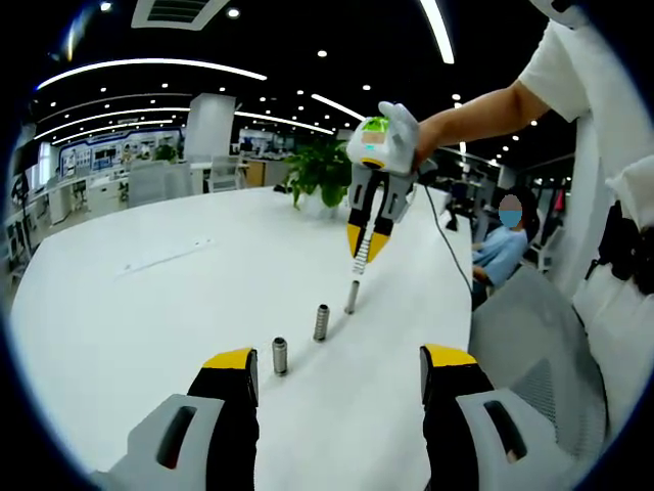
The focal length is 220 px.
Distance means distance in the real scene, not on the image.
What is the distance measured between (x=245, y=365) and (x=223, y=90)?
20.669 ft

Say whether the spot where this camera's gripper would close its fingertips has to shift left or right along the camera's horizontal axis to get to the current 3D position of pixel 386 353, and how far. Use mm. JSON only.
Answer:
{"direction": "right", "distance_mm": 69}

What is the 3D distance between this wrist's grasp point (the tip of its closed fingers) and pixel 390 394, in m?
0.16

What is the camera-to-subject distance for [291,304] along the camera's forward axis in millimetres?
346

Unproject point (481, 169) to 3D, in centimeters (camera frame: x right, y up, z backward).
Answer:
(392.3, 213.3, -455.1)

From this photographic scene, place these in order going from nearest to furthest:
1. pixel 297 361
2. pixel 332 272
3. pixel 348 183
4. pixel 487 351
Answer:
pixel 297 361
pixel 487 351
pixel 332 272
pixel 348 183

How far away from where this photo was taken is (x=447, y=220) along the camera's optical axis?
3.978 ft

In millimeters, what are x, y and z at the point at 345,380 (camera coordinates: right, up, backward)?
(13, -159, -228)

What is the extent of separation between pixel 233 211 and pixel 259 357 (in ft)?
2.14

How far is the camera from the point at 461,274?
55.0cm

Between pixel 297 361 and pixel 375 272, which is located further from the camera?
pixel 375 272

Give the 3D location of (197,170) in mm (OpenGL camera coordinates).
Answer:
(-1765, 1008, -2240)

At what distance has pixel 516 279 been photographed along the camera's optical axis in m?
0.31

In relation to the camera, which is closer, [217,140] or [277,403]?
[277,403]

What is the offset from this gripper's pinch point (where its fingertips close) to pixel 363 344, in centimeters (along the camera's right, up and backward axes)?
(3.7, -7.8, -17.2)

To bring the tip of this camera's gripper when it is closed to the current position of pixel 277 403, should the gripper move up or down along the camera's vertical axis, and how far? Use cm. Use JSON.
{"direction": "down", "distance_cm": 10.7}

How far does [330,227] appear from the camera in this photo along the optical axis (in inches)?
28.98

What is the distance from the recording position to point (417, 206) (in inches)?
59.53

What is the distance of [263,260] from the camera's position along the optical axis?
46.3 centimetres

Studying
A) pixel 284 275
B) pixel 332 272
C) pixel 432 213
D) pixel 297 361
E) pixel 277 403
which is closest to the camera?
pixel 277 403

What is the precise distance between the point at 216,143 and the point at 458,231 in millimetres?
5607

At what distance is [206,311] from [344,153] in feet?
2.08

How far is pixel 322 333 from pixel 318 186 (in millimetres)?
583

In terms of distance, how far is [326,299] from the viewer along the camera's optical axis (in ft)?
1.23

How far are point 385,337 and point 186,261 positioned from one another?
42.6 cm

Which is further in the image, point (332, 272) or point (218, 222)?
point (218, 222)

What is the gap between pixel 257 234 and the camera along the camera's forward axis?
23.08 inches
